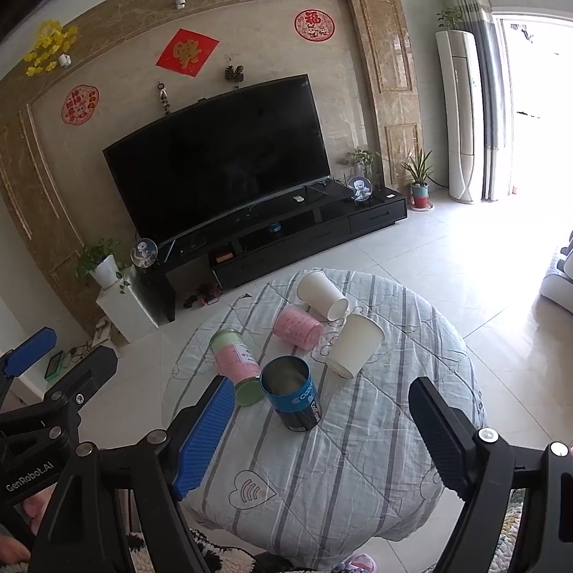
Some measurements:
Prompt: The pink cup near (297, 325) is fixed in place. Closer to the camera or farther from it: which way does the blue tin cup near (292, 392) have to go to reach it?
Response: farther

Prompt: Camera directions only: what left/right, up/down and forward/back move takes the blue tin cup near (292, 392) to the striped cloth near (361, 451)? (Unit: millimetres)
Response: 92 to the right / 99 down / 27 forward

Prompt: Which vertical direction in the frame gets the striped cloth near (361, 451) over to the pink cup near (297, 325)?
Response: up

